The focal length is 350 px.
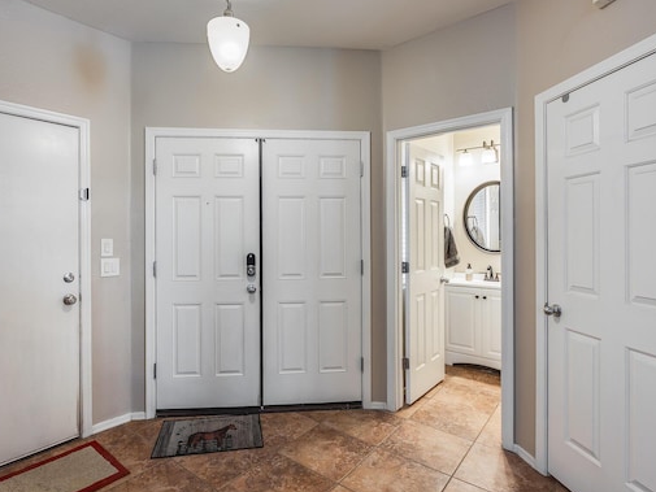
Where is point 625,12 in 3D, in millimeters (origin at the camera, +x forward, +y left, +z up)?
(1561, -1235, 982)

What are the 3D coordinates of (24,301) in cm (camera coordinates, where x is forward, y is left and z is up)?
(196, 180, -33)

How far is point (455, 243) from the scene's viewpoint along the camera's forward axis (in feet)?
13.2

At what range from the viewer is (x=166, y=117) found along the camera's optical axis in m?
2.46

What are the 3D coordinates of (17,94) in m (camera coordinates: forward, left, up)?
(1.90, 1.81, 0.89)

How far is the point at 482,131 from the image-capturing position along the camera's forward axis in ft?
12.4

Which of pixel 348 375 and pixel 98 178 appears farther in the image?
pixel 348 375

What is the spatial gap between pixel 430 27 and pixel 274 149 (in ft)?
4.41

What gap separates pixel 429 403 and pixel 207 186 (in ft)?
7.85

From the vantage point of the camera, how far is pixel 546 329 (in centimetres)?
206

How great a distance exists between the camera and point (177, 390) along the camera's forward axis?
253 cm

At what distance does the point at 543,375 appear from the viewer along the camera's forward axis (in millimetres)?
2079

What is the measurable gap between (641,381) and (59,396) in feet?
9.97

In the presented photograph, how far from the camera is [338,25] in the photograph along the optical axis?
7.66 feet

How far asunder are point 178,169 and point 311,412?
2.05 meters

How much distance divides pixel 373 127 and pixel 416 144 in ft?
1.29

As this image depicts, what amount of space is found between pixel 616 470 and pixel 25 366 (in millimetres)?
3063

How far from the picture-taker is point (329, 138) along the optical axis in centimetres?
265

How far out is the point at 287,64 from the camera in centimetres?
259

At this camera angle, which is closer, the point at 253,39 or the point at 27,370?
the point at 27,370

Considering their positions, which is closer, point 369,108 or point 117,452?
point 117,452
